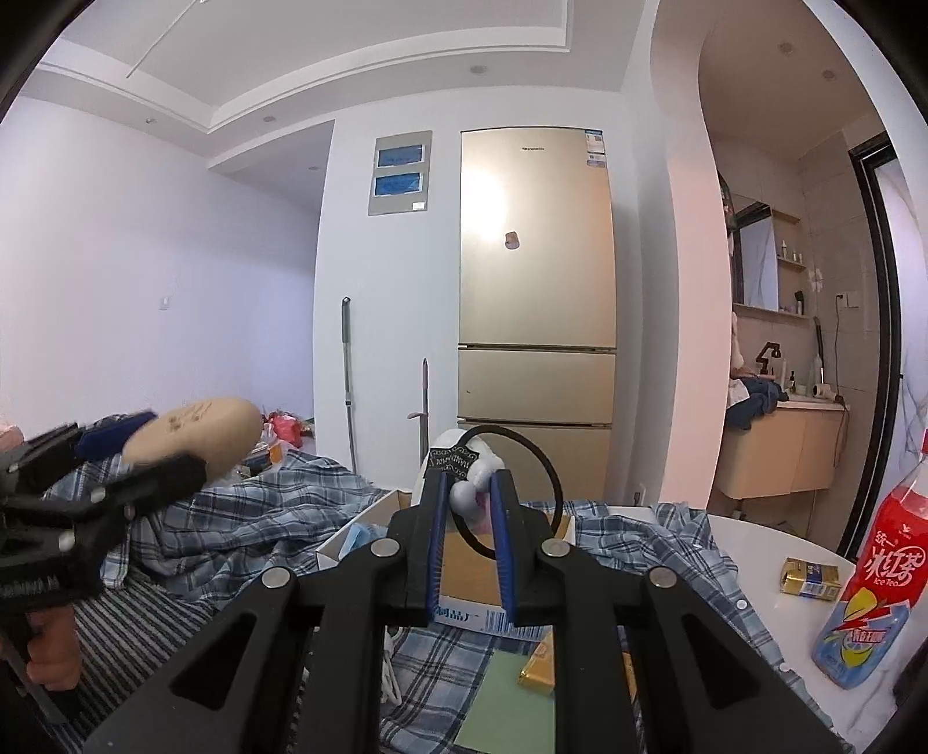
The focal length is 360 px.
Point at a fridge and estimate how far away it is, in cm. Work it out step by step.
Position in the image: (537, 325)
Endpoints: (459, 310), (616, 313)
Size in pixels = sqrt((616 - 459)^2 + (313 - 310)^2) = 157 px
Real size ≈ 51.9 cm
Distance = focal length * real size / size in pixels = 360 * 51.9 / 157 = 119.0 cm
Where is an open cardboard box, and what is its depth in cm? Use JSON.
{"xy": [464, 557], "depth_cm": 38.2}
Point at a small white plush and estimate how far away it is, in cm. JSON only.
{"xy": [469, 493], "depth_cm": 12.2}
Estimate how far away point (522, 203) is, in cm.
107.7
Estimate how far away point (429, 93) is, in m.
1.56
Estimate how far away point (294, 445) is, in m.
2.88
